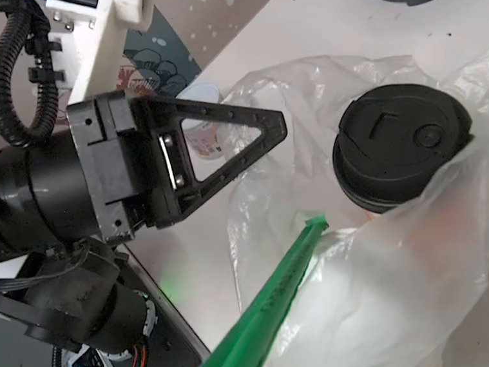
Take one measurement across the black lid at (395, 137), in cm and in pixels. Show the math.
True size: about 8.3 cm
Edge pixels: (344, 192), (439, 91)
Apparent size = sqrt((439 - 344)^2 + (192 - 91)^2) = 139 px
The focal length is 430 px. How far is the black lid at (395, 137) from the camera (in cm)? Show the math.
Depth = focal length * true size / apparent size = 430 * 8.3 / 139 = 25.7 cm
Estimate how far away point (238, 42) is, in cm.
70.3
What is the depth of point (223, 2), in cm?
75.9
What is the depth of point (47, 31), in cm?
22.9
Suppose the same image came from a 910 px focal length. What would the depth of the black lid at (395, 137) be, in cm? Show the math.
Depth = focal length * true size / apparent size = 910 * 8.3 / 139 = 54.3 cm
